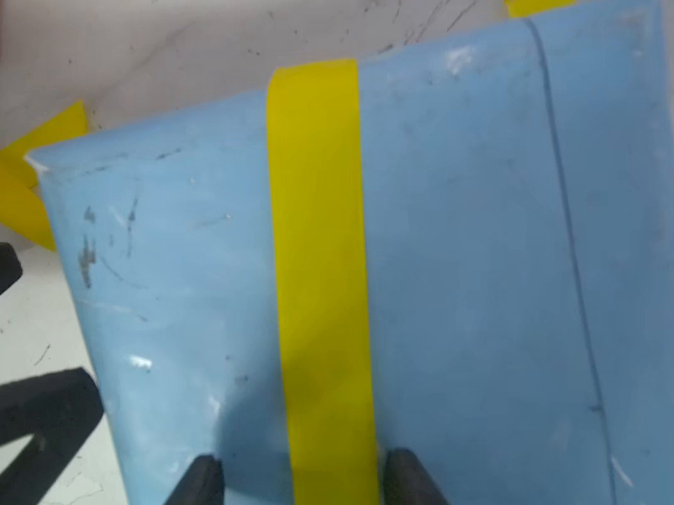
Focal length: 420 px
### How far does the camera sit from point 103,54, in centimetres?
16.2 centimetres.

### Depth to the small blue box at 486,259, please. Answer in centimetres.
8.7 centimetres.

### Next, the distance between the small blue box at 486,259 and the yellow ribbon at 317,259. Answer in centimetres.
3.4 centimetres.

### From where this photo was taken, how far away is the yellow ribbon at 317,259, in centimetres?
8.8 centimetres.

